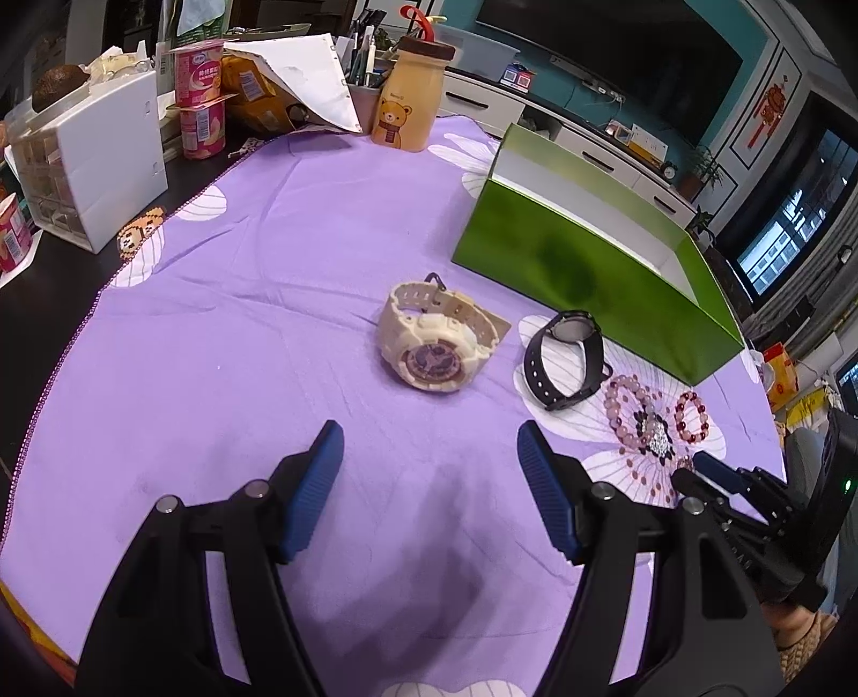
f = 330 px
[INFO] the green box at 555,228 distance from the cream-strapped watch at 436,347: 11.6 centimeters
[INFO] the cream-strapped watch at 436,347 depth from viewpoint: 15.0 centimeters
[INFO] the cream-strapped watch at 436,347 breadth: 5.5 centimeters
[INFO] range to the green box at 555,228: 19.2 centimeters
